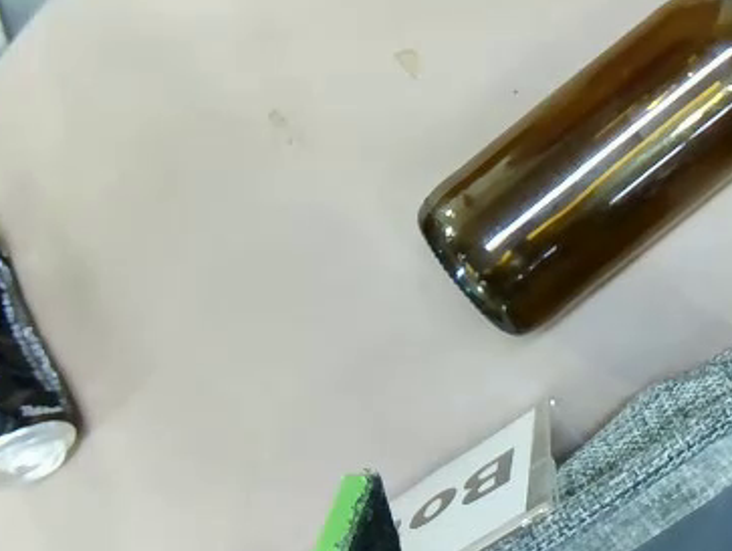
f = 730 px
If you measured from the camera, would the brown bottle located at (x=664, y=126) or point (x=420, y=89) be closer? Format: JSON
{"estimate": "brown bottle located at (x=664, y=126)"}

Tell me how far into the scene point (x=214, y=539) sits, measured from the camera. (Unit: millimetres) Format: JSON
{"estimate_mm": 285}

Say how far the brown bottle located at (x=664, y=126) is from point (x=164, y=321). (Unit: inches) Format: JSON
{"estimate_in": 8.4}

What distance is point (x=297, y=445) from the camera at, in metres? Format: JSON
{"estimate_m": 0.274}

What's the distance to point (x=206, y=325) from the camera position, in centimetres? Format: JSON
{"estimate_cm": 29.5}

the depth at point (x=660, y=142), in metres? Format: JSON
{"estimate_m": 0.190}

